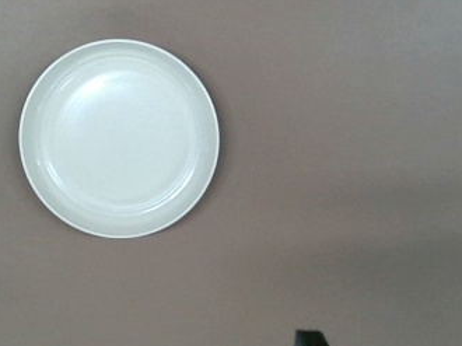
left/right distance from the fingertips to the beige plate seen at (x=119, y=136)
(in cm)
left by 4.3

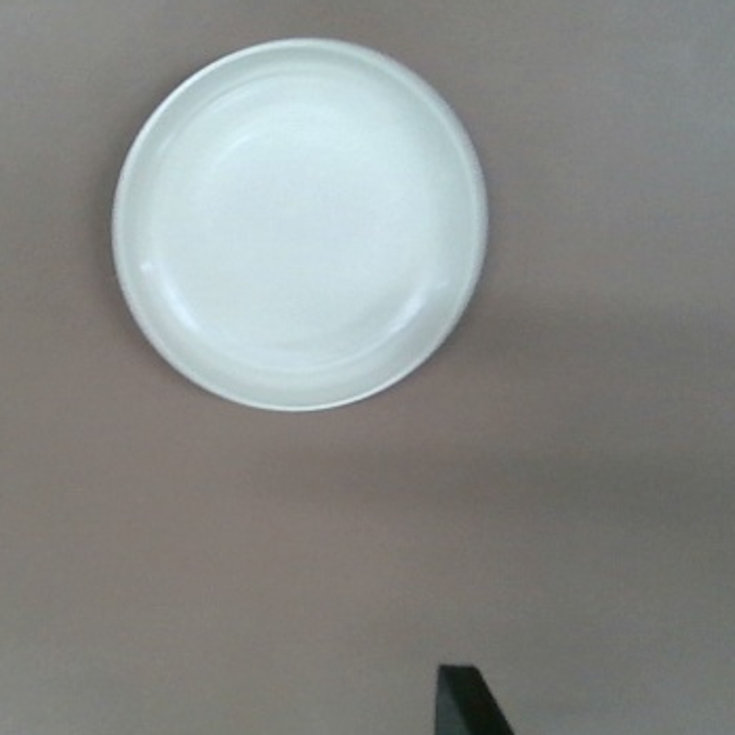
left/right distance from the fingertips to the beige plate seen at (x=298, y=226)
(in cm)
right by 3.6

